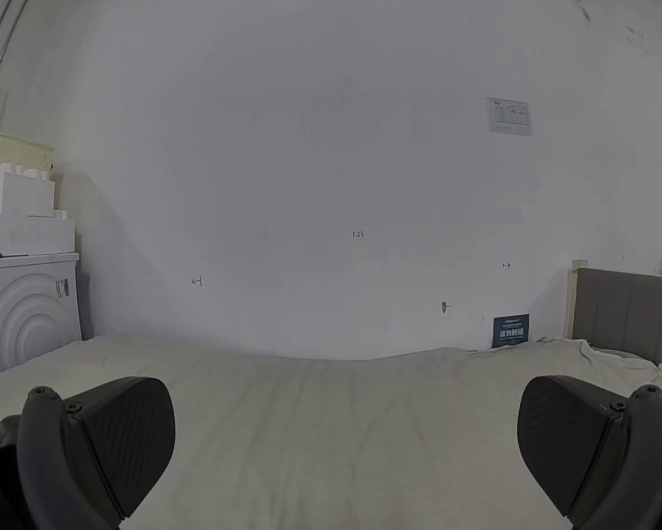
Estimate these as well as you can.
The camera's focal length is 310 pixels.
closer to camera (the spot at pixel (215, 457) vs the spot at pixel (379, 337)) - the spot at pixel (215, 457)
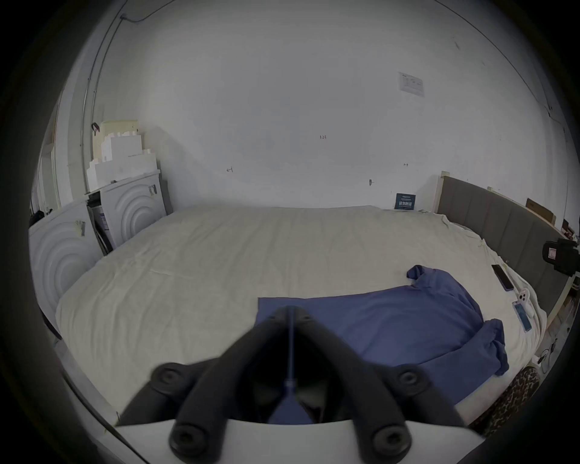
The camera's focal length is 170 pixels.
closer to camera (the spot at pixel (223, 199) vs the spot at pixel (349, 86)) - the spot at pixel (349, 86)
